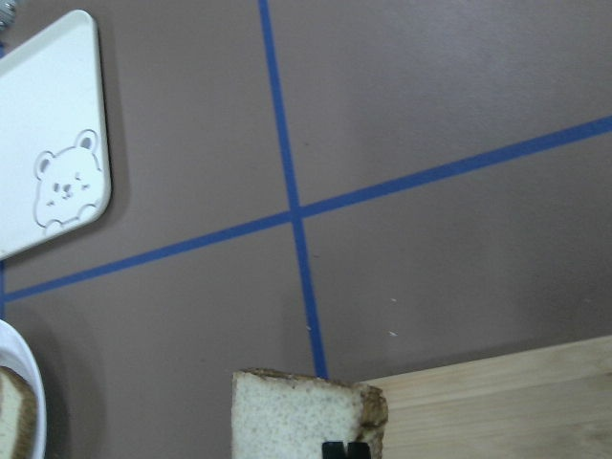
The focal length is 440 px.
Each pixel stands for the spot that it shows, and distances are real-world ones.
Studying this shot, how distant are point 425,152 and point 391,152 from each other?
26mm

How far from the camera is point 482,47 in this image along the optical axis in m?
0.327

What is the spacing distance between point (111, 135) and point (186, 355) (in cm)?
25.7

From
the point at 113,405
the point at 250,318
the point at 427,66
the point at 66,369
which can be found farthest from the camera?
the point at 66,369

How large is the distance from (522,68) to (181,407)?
15.41 inches

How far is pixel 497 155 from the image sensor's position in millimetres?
315

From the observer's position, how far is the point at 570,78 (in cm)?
29.6

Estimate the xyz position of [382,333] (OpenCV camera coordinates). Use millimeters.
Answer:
(58, 80, 333)

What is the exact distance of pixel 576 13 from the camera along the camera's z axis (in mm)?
302

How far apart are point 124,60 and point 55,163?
138mm

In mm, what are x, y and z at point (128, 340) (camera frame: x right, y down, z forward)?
(-173, 110, 430)

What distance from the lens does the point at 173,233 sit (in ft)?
1.389

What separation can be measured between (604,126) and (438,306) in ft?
0.531

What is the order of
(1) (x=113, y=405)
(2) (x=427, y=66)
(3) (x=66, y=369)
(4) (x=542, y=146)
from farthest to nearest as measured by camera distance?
(3) (x=66, y=369) > (1) (x=113, y=405) > (2) (x=427, y=66) > (4) (x=542, y=146)

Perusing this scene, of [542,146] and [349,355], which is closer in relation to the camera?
[542,146]

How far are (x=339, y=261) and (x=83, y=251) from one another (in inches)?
11.58

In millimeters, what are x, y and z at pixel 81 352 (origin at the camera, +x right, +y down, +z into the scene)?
(-232, 129, 456)

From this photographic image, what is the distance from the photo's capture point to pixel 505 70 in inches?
12.45

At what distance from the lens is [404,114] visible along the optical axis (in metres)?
0.344

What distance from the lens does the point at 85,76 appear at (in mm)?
486

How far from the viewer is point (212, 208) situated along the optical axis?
40.9 cm

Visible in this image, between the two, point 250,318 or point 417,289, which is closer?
point 417,289

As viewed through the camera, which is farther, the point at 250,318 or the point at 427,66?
the point at 250,318
